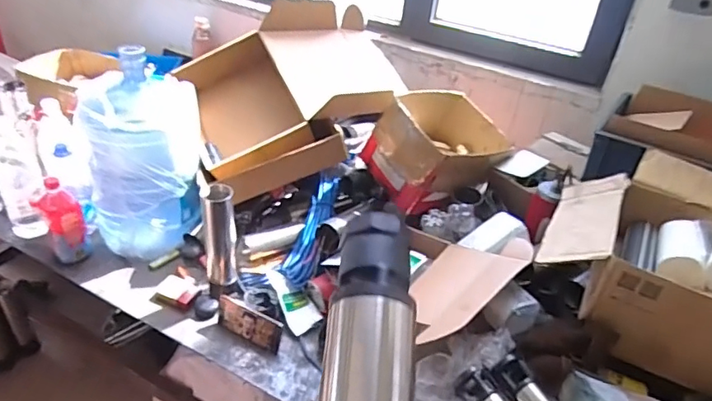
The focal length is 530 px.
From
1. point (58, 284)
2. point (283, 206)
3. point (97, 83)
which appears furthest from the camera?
point (58, 284)

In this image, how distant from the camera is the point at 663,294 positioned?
855mm

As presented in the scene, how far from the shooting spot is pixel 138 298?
1307 millimetres

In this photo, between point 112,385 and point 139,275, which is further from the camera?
point 112,385

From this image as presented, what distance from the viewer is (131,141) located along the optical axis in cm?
119.5

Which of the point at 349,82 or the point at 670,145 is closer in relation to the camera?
the point at 670,145

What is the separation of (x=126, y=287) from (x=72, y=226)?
0.647 ft

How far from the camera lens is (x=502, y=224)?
1.207 metres

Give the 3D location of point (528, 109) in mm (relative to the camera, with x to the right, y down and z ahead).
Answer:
(555, -293, 1691)

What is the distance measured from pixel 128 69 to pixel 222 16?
41.60 inches

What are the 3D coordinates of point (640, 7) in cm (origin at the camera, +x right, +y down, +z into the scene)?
(77.2, -52.2, 142.5)

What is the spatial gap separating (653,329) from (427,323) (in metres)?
0.379

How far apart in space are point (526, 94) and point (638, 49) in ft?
1.092

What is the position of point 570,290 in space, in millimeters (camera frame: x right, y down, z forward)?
(466, 196, 1142)

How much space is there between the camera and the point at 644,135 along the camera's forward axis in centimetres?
118.0

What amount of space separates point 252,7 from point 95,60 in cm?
65.1

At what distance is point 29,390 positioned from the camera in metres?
1.742

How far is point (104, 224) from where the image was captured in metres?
1.390

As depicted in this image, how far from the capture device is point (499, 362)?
93.7cm

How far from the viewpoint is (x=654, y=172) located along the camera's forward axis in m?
1.118

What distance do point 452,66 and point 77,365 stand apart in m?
1.634

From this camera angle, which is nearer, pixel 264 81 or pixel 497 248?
pixel 497 248

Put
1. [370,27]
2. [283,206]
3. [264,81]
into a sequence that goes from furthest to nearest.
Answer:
1. [370,27]
2. [264,81]
3. [283,206]
